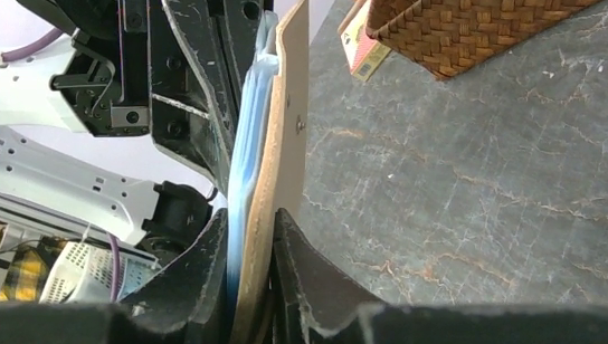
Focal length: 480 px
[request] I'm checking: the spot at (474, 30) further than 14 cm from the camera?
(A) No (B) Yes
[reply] B
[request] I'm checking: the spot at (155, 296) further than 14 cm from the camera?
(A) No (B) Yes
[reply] A
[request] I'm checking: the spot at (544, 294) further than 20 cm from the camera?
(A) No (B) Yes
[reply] B
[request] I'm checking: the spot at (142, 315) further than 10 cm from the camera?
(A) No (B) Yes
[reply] A
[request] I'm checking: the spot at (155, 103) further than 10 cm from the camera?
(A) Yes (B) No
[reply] A
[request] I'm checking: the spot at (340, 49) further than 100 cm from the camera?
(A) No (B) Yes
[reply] A
